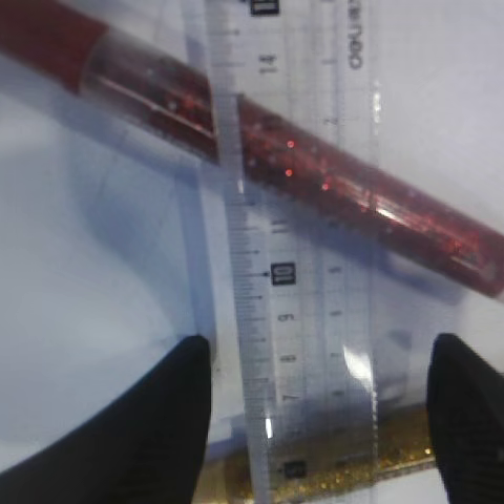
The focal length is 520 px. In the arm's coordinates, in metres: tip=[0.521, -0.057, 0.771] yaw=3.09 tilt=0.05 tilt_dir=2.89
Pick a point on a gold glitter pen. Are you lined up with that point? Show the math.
Gold glitter pen: at (395, 446)
Where the gripper would land: (321, 370)
Gap right in the image ≈ 0.017 m
Gap up in the image ≈ -0.019 m
Image right, in the arm's axes = (cos(yaw), sin(yaw)) = (cos(3.09), sin(3.09)) = (-0.999, 0.052)
Image up, in the arm's axes = (-sin(yaw), cos(yaw)) = (-0.052, -0.999)
Move = gap right · image right + gap up · image up = 0.017 · (-0.999, 0.052) + (-0.019) · (-0.052, -0.999) = (-0.016, 0.020) m
New position = tip + move = (0.521, -0.057) + (-0.016, 0.020) = (0.505, -0.037) m
Length of the move = √((-0.016)² + 0.020²) = 0.026 m
Lined up (within 0.02 m)? 0.026 ≥ 0.02, so no
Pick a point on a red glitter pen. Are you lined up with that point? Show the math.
Red glitter pen: at (321, 184)
Where the gripper would land: (321, 370)
Gap right in the image ≈ -0.001 m
Gap up in the image ≈ 0.046 m
Image right, in the arm's axes = (cos(yaw), sin(yaw)) = (cos(3.09), sin(3.09)) = (-0.999, 0.052)
Image up, in the arm's axes = (-sin(yaw), cos(yaw)) = (-0.052, -0.999)
Move = gap right · image right + gap up · image up = -0.001 · (-0.999, 0.052) + 0.046 · (-0.052, -0.999) = (-0.001, -0.046) m
New position = tip + move = (0.521, -0.057) + (-0.001, -0.046) = (0.520, -0.103) m
Length of the move = √((-0.001)² + (-0.046)²) = 0.046 m
Lined up (within 0.02 m)? 0.046 ≥ 0.02, so no
